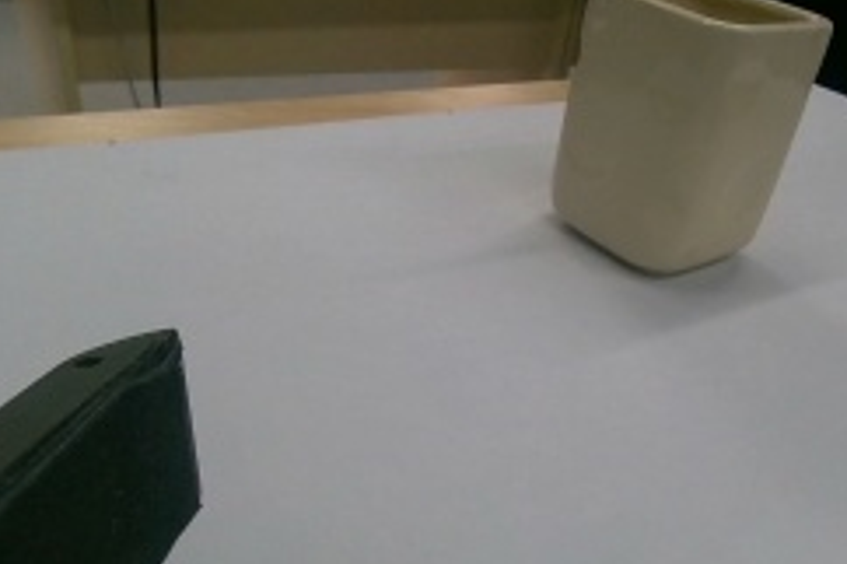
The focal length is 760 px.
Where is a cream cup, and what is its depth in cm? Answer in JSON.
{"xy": [684, 120], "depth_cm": 29.2}
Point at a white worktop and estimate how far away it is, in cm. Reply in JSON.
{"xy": [449, 453], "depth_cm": 23.3}
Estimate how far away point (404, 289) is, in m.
0.30
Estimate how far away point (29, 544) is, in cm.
6.2
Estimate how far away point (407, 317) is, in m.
0.29
